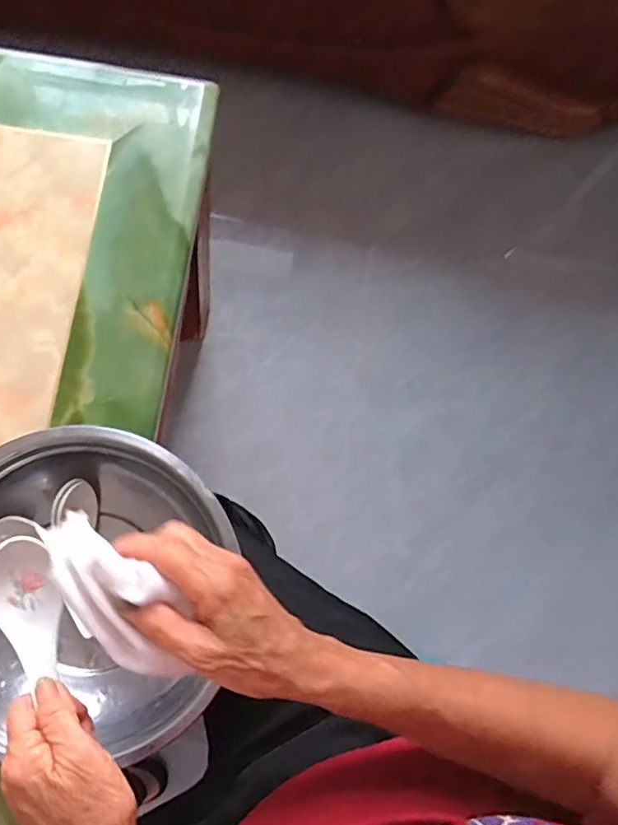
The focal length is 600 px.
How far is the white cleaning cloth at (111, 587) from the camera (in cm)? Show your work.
Edges: (50, 526), (192, 674)
Actual size ≈ 11.8 cm
Size in the image = √((192 - 50)² + (674 - 526)²) = 205 px
Distance from the camera = focal length × actual size / size in the image = 600 × 11.8 / 205 = 34.5 cm
